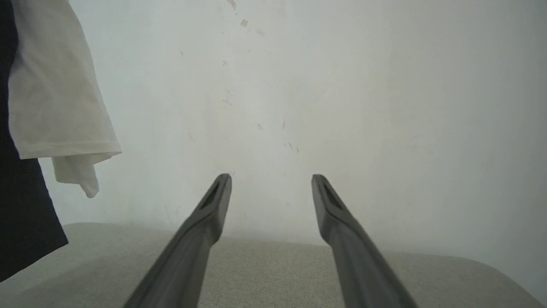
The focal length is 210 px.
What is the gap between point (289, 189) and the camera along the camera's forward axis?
0.55m

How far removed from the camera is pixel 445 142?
1.474 ft

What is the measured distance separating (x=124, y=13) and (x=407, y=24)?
27.77 inches

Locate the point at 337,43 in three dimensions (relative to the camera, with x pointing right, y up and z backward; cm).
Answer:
(14.5, 24.2, -46.2)

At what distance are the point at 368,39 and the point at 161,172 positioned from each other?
648 millimetres

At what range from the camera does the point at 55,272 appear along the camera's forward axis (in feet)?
1.17

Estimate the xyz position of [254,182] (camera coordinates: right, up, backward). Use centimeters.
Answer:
(-4.7, -8.0, -57.3)

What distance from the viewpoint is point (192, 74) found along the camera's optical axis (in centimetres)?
54.9

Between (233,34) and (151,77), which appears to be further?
(151,77)

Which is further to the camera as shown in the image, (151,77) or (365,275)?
(151,77)

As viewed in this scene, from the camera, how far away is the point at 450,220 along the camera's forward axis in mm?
477

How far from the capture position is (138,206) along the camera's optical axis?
26.94 inches

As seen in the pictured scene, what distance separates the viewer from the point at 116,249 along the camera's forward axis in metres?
0.43

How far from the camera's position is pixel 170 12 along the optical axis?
53.0 cm

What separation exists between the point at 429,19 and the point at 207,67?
50.5 centimetres

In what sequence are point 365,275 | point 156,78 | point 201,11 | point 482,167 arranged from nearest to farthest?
point 365,275 → point 482,167 → point 201,11 → point 156,78

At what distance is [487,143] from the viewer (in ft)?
1.41

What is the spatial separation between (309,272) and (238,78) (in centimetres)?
45.1

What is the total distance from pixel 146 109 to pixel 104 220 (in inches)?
17.86

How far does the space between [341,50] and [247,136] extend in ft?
0.98

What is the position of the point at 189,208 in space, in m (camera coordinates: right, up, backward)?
(-0.250, -0.168, -0.639)

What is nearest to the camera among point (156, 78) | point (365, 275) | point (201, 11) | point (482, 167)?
point (365, 275)

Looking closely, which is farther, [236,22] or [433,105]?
[236,22]
